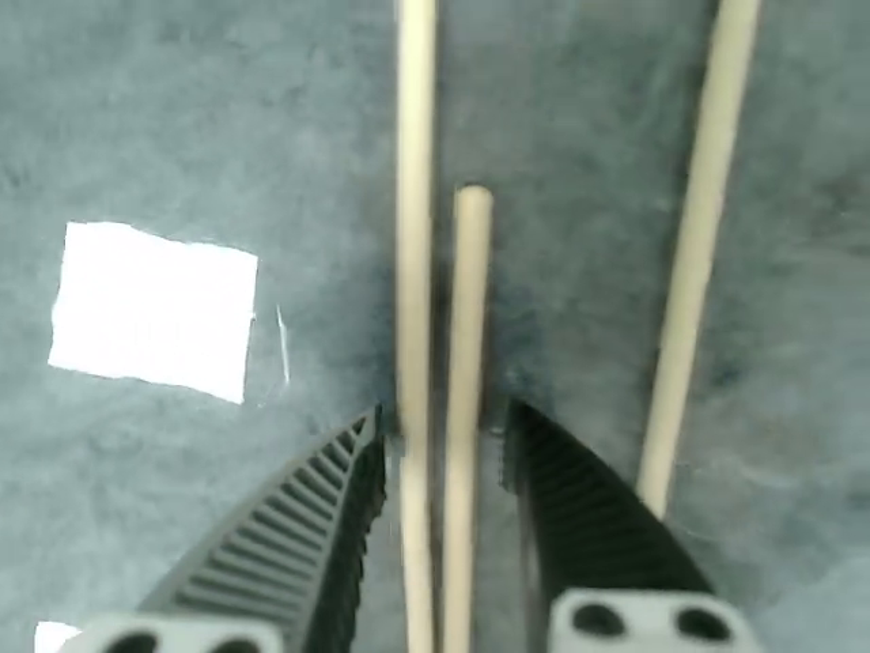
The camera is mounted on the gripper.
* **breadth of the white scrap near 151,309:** 3.3 cm
